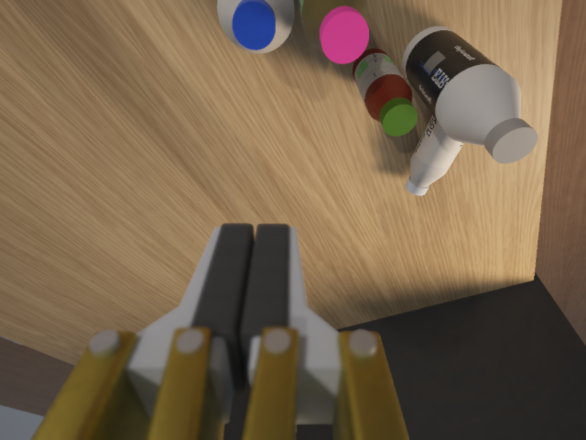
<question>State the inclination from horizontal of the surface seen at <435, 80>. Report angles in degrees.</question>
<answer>90</answer>
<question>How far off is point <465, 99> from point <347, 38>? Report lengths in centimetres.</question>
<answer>11.4</answer>
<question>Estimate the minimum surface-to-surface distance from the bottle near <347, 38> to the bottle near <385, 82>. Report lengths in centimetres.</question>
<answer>5.1</answer>
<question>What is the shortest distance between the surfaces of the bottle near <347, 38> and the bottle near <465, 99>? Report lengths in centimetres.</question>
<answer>8.6</answer>
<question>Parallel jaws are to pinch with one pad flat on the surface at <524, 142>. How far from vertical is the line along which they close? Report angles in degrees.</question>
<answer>0</answer>
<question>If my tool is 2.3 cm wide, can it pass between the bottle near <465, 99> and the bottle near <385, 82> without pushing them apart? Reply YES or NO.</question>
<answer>NO</answer>
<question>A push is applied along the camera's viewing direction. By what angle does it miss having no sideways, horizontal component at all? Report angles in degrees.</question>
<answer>45</answer>
